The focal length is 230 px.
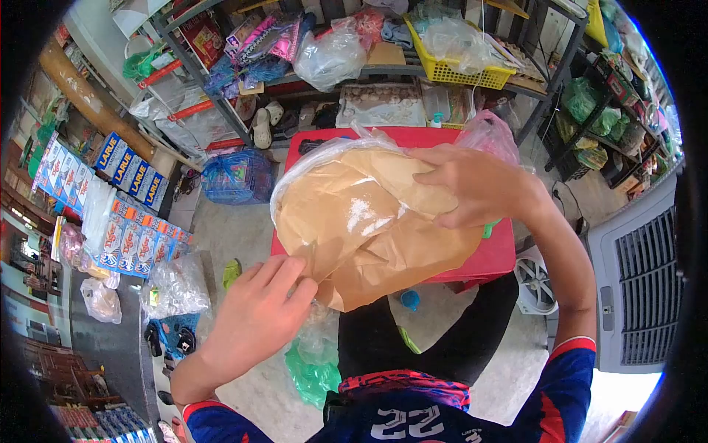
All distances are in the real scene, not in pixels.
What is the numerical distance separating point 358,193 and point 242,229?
0.919 m

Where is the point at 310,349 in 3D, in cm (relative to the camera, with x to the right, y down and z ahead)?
(-12.5, 43.9, 69.5)

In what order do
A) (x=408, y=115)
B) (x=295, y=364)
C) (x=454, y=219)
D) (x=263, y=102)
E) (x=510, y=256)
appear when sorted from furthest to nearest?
(x=263, y=102) → (x=408, y=115) → (x=295, y=364) → (x=510, y=256) → (x=454, y=219)

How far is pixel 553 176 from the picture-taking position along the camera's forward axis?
94.3cm

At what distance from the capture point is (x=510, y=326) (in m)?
0.782

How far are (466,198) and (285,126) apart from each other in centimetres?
112.0

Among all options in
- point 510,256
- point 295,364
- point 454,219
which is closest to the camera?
point 454,219

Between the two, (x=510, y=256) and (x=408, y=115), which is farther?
(x=408, y=115)

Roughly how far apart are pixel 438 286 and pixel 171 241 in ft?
4.526

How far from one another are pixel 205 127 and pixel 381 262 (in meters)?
1.207

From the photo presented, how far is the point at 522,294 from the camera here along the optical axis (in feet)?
2.464

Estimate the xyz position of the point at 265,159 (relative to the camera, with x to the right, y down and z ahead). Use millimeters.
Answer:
(-415, -327, 1089)

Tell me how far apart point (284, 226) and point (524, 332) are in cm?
119.0

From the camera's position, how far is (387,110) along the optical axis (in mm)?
1036

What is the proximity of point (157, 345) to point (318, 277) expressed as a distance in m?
1.411

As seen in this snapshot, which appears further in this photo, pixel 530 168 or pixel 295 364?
pixel 530 168

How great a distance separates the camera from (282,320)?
0.190 m

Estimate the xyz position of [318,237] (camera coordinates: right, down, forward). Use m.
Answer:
(-0.036, 0.019, 0.293)

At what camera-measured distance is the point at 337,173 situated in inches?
14.73

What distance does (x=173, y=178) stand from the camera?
3.945 feet

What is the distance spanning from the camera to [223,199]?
3.348ft

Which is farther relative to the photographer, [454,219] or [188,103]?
[188,103]

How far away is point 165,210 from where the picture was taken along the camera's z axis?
1.144 metres
